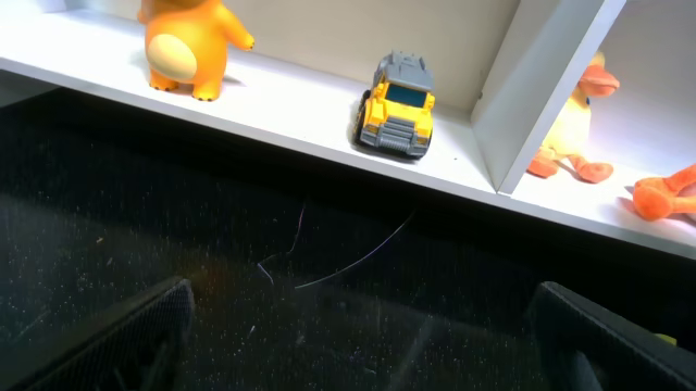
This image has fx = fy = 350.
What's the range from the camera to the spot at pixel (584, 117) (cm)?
34.2
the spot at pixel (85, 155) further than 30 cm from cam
yes
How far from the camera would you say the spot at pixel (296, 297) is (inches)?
11.1
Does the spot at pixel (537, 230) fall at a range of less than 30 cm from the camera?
no
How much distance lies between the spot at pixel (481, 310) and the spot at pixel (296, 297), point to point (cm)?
16.4
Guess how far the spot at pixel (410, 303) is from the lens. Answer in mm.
300
